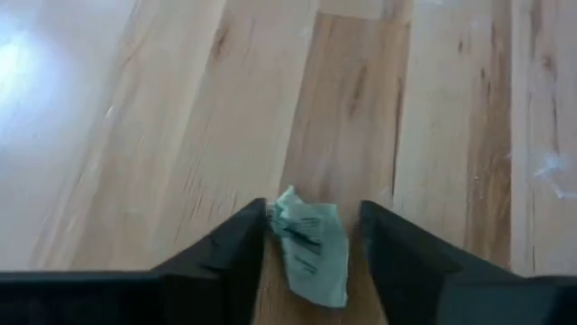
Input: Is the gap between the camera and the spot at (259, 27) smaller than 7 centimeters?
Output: no
